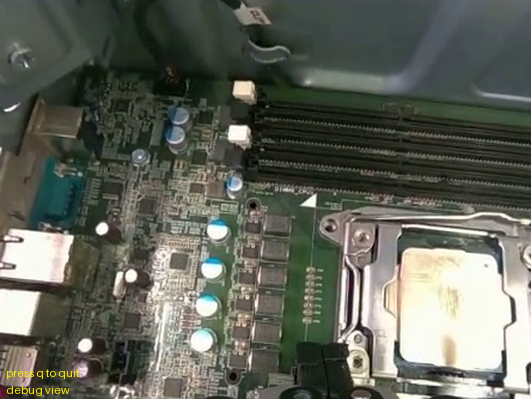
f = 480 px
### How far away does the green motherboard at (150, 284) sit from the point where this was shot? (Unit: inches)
about 7.4 in

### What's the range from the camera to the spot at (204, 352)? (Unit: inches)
about 7.1 in

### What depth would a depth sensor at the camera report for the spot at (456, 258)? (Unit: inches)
about 7.2 in

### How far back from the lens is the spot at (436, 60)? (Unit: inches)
about 7.3 in

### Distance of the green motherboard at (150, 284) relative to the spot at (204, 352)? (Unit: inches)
about 1.3 in

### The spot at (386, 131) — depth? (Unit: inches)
about 8.0 in

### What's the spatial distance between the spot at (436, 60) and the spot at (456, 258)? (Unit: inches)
about 3.1 in

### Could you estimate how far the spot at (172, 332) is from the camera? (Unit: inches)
about 7.2 in

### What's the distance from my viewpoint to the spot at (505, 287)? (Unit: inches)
about 7.1 in

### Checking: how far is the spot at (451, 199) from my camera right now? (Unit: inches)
about 7.7 in

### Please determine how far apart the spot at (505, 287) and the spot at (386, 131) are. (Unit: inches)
about 3.1 in

